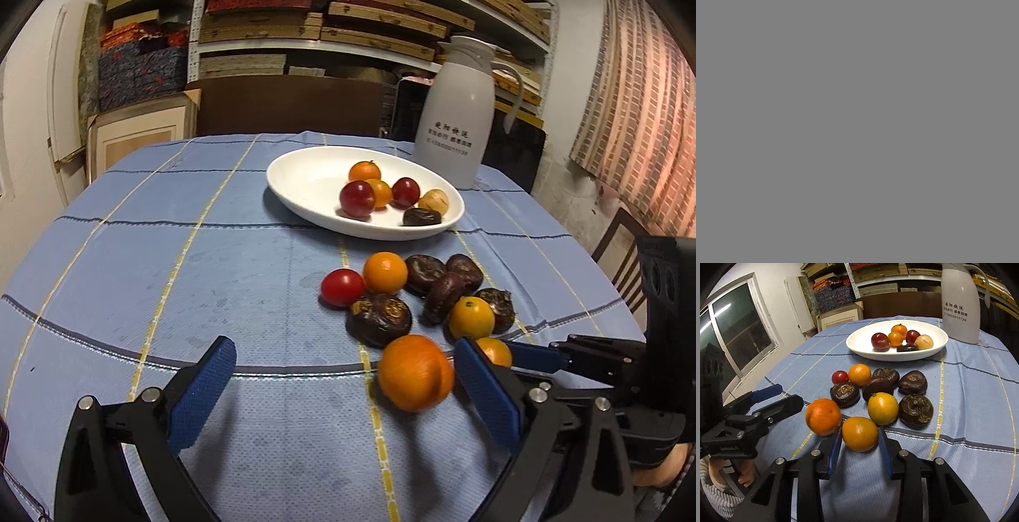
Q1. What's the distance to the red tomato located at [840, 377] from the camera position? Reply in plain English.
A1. The distance between the lens and the red tomato located at [840, 377] is 203 millimeters.

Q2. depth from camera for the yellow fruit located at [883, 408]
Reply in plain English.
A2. By my estimate, the yellow fruit located at [883, 408] is 128 millimeters from the camera.

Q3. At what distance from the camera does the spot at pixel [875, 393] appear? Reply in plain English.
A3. From where the picture was taken, the spot at pixel [875, 393] is about 140 millimeters away.

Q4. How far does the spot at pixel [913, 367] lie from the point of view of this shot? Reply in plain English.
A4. Along the camera's viewing axis, the spot at pixel [913, 367] is 208 millimeters out.

